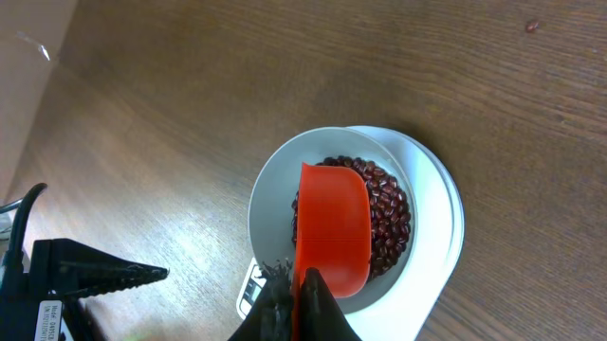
The camera is separated from the spot at x=168, y=257 by 39.6 centimeters.
Measured from the camera, the spot at x=125, y=294 is 43.3 centimeters away.
In camera coordinates, the spot at x=197, y=184 has a depth of 38.6 centimeters.
